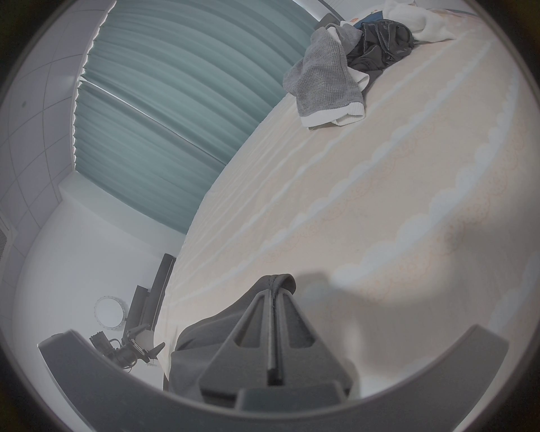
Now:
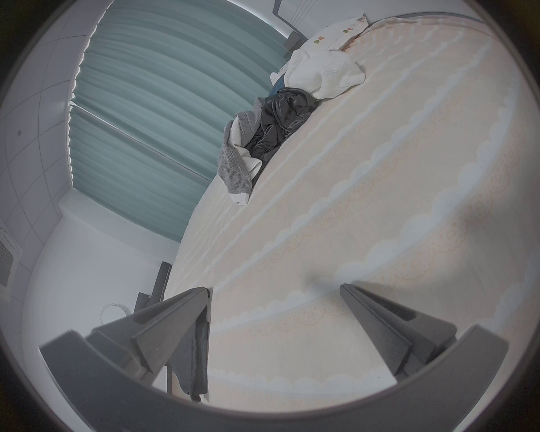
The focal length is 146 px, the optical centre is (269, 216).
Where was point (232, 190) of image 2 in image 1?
[327, 104]
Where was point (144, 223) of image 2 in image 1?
[148, 211]
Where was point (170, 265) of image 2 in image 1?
[173, 257]
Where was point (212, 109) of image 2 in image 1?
[235, 85]
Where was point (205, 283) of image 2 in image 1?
[280, 270]
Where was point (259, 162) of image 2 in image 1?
[366, 76]
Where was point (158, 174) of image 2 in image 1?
[167, 155]
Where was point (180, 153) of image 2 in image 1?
[194, 133]
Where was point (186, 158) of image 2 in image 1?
[201, 139]
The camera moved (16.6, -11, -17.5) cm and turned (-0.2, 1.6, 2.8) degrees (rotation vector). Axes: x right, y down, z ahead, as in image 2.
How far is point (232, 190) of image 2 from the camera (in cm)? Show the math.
In image 1: (327, 104)
Lens distortion: too large to triangulate
Estimated depth: about 35.5 cm
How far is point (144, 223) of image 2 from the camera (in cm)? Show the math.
In image 1: (148, 211)
Lens distortion: too large to triangulate
Estimated depth: about 209.4 cm
